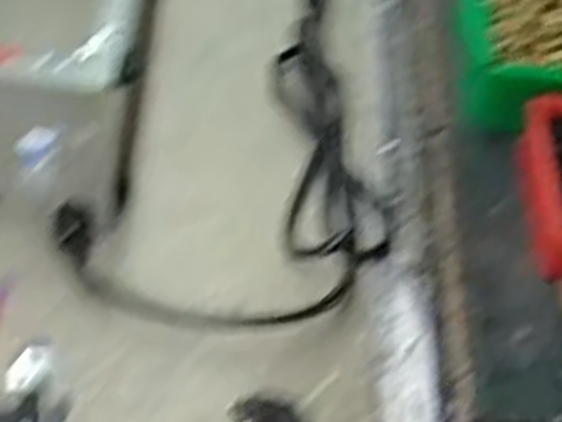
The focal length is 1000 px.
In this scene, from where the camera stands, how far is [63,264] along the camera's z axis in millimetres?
681

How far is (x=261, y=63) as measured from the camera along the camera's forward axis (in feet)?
2.783

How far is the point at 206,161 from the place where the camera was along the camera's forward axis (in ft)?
2.499

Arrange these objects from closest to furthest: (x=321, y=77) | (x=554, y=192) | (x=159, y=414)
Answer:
(x=159, y=414)
(x=554, y=192)
(x=321, y=77)

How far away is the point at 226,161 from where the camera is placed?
0.765 metres

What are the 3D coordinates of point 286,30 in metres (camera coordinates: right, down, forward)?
(0.005, -0.158, 0.872)

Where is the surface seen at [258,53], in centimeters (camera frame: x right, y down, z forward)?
(-1.9, -13.5, 85.5)

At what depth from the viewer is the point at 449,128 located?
0.832 m

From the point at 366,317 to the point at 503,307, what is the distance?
0.098m

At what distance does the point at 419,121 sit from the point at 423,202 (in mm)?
100

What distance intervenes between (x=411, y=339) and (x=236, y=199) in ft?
0.544

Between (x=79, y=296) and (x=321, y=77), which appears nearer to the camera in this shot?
(x=79, y=296)

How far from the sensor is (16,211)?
0.693 meters

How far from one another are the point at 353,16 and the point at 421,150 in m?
0.173

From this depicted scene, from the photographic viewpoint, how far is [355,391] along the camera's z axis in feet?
2.203

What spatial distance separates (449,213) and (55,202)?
301 mm

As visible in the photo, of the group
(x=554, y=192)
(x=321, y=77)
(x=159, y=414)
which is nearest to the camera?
(x=159, y=414)

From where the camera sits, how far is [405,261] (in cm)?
75.2

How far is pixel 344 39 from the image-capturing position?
0.901 meters

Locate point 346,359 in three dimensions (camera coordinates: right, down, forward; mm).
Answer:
(45, 102, 687)

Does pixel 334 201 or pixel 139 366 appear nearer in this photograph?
pixel 139 366

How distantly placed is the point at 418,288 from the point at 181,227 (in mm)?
179

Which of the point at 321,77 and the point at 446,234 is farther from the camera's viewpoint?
the point at 321,77
